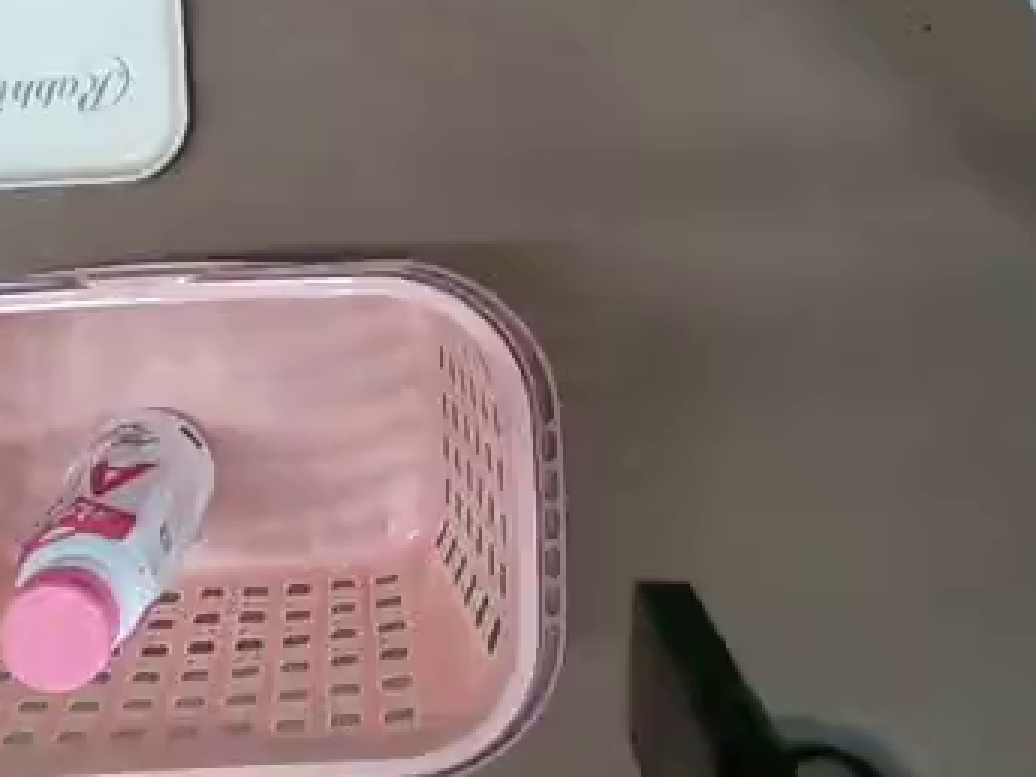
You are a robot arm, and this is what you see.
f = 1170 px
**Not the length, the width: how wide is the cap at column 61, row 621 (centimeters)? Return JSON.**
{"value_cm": 4.2}

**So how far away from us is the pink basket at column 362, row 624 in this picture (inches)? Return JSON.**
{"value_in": 21.3}

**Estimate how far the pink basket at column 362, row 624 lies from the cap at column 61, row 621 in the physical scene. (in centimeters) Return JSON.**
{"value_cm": 18.6}

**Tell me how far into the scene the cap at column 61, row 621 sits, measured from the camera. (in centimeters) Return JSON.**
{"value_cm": 39.7}

